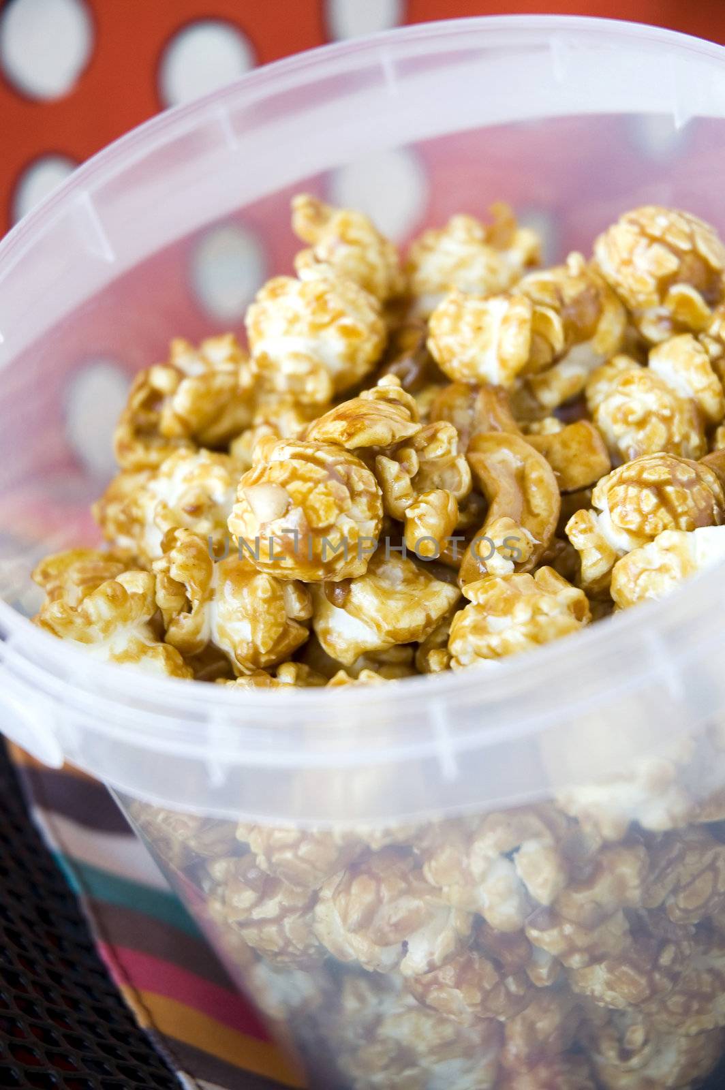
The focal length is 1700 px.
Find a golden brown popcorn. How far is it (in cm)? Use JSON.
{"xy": [388, 917], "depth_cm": 31.1}
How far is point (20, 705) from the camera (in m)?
0.312
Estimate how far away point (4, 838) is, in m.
0.413
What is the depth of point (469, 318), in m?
0.356
